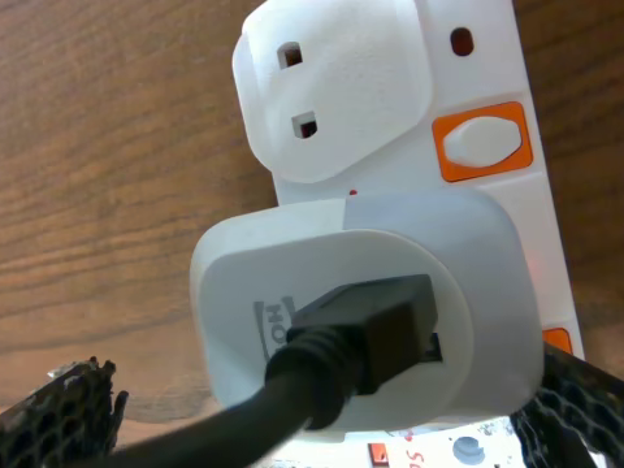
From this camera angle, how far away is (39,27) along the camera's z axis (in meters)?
0.166

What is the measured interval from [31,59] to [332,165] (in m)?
0.149

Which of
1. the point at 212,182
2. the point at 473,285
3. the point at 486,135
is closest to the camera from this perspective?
the point at 473,285

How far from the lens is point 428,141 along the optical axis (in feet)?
0.328

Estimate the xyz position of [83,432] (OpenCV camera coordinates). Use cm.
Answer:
(-4.4, 3.9, 7.9)

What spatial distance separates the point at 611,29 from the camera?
11.0 cm

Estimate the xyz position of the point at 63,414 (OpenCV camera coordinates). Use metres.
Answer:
(-0.044, 0.032, 0.072)

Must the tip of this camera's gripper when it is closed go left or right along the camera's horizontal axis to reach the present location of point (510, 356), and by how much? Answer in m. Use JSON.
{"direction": "right", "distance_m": 0.038}

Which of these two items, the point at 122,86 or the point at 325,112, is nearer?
the point at 325,112

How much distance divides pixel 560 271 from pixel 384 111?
0.056 meters

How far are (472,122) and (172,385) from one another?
0.141m

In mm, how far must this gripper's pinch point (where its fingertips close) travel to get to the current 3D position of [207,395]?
77

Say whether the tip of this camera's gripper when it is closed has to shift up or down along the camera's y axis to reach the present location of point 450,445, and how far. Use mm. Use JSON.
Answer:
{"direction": "down", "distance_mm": 18}

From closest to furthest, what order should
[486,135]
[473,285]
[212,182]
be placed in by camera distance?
[473,285] → [486,135] → [212,182]

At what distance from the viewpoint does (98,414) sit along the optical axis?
8.4cm

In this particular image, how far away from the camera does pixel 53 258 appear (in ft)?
0.576

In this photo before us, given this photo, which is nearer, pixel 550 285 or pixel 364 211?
pixel 364 211

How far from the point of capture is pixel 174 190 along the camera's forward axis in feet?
0.505

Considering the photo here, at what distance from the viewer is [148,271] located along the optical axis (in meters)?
0.161

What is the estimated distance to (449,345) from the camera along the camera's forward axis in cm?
7.1

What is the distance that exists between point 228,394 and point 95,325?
0.365 feet

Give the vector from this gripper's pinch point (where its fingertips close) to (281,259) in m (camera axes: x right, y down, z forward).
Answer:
(0.000, -0.030, -0.016)

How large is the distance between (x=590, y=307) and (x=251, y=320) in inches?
3.69

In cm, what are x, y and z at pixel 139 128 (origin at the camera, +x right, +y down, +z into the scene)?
(-6.5, -4.0, 15.6)

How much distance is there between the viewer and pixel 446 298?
0.230ft

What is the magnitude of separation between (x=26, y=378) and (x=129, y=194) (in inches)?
4.22

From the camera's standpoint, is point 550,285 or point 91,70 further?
point 91,70
